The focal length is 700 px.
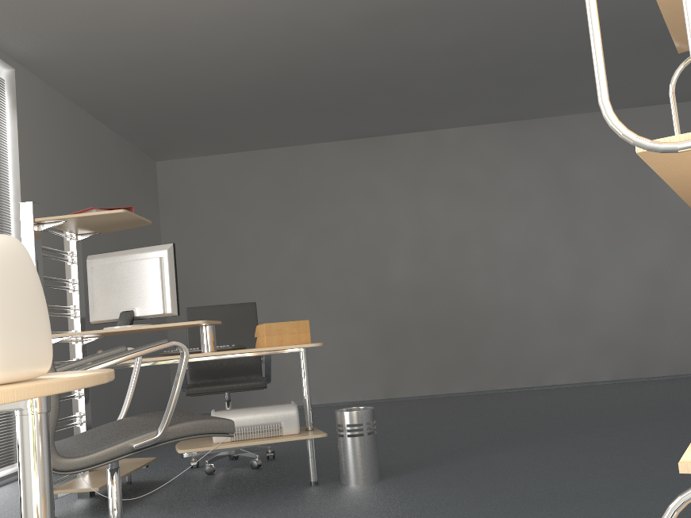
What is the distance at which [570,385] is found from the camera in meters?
7.63

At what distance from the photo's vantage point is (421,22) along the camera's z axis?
5.21 m

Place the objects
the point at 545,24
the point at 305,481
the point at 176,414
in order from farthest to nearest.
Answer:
the point at 545,24 > the point at 305,481 > the point at 176,414

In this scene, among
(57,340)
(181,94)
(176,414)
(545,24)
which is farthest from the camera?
(181,94)

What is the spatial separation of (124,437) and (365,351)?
19.6ft

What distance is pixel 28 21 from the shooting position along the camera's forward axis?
15.1ft

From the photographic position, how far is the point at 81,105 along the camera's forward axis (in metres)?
6.22

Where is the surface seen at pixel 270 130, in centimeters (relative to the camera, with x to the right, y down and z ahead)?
(-79, -136, 747)

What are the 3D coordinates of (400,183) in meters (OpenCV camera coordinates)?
(0.62, -0.85, 8.02)

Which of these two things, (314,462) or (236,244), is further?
(236,244)

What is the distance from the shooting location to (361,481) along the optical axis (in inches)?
140

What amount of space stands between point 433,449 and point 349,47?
10.2 ft

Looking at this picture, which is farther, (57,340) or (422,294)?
(422,294)

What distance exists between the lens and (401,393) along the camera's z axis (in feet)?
25.5

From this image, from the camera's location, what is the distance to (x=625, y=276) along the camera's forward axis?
25.4 ft

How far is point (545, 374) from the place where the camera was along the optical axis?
25.2 ft

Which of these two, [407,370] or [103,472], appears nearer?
[103,472]

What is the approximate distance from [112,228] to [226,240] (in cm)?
424

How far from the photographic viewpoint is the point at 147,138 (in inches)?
289

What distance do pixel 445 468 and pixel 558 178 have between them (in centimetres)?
494

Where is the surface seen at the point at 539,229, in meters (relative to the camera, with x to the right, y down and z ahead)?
(2.15, -0.32, 7.85)

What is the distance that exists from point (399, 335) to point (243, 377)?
3.39m

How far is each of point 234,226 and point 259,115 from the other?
1614mm
